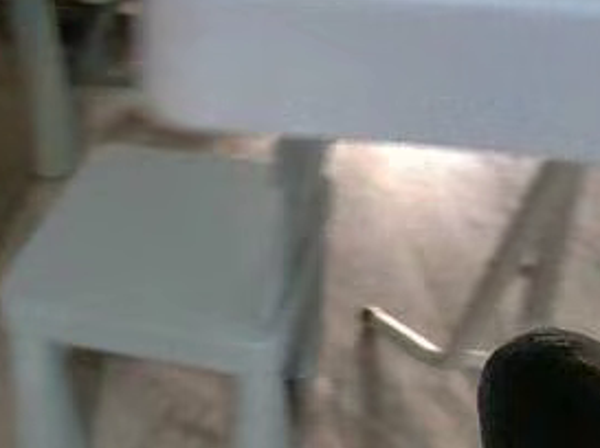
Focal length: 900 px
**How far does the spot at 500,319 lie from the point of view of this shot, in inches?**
~42.5 inches

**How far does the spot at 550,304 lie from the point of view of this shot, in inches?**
~30.2 inches

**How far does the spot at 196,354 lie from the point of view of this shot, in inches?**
~31.3 inches

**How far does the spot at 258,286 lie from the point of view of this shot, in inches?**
~32.5 inches

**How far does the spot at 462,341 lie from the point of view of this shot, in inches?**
~34.9 inches

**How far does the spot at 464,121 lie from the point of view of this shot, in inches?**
~9.4 inches

